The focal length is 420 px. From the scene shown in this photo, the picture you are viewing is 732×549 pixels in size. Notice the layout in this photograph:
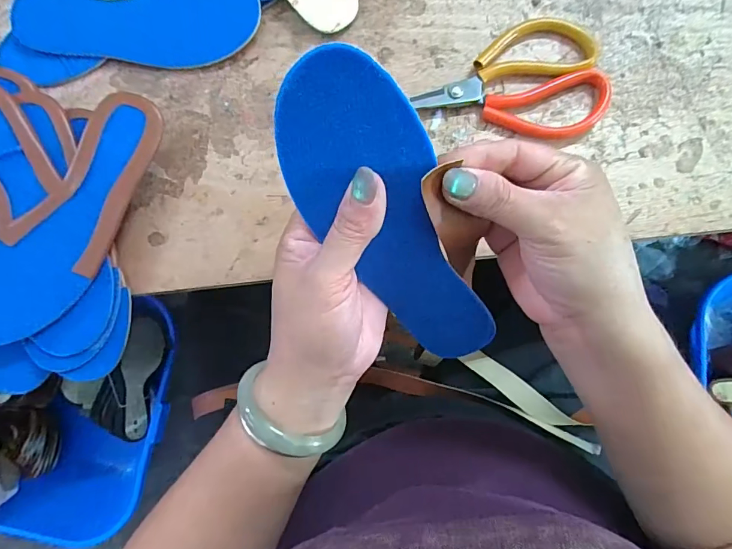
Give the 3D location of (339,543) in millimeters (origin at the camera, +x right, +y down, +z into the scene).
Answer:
(-12, 124, 195)

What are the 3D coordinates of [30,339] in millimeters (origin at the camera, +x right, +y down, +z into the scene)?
(-248, 48, 322)

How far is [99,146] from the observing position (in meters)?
0.34

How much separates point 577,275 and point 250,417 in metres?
0.19

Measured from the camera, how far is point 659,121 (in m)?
0.34

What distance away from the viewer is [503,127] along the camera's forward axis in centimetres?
35.1

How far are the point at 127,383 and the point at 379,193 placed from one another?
2.755 feet

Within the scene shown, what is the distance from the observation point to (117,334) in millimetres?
344

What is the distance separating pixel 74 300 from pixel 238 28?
0.866 feet

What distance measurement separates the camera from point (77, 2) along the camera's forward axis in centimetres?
38.2

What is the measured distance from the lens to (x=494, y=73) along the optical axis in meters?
0.35

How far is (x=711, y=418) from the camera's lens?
0.24m

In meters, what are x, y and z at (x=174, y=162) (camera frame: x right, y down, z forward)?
(-0.164, -0.097, 0.369)

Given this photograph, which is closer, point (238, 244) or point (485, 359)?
point (238, 244)

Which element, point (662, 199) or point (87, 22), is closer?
point (662, 199)

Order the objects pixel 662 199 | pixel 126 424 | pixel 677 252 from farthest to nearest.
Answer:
pixel 677 252 > pixel 126 424 > pixel 662 199

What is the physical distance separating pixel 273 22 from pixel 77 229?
0.24m

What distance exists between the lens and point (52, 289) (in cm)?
32.2

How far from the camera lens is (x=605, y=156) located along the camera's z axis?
34.3 centimetres

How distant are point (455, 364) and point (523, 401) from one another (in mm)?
88

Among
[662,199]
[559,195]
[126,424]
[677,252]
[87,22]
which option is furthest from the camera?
[677,252]

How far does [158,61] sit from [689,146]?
0.46 m

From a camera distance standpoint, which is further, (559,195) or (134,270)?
(134,270)
